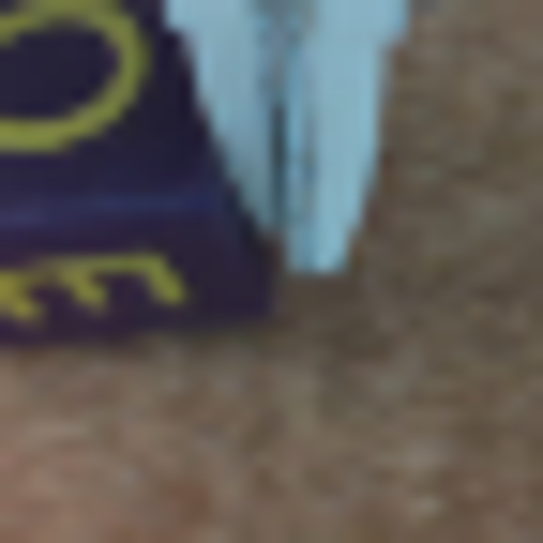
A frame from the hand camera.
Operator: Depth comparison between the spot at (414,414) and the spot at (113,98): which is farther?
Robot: The spot at (113,98)
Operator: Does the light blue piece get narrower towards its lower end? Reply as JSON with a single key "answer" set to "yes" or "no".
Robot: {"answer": "yes"}
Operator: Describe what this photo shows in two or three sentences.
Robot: A dark purple, box-like object with yellow markings sits at the left on a mottled brown surface. A light blue, tapered piece, probably part of the gripper, points down from the top beside it. The picture is quite blurry.
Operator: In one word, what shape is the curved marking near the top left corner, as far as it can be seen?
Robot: Oval
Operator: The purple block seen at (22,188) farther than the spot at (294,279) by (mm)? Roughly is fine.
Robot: About 38 millimetres
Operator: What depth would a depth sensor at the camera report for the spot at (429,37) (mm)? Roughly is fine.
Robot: About 206 millimetres
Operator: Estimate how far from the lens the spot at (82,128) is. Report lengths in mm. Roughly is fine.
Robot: About 234 millimetres
